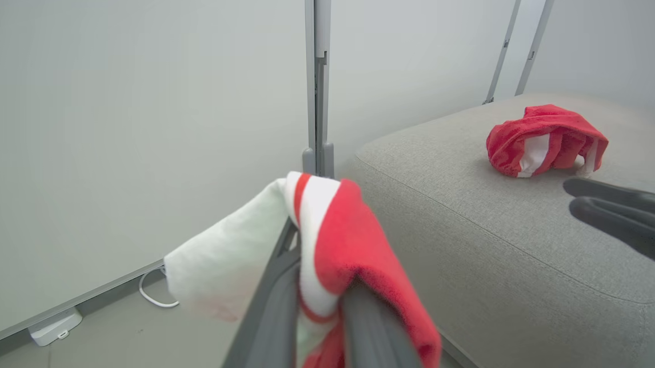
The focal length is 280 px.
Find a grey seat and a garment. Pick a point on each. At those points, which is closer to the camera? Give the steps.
Grey seat: pixel (549, 303), depth ≈ 32.6 cm
Garment: pixel (536, 143), depth ≈ 39.5 cm
Compare the depths: 32.6 < 39.5
Answer: grey seat
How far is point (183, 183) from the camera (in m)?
0.639
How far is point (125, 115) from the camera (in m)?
0.511
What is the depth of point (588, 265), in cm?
32.0
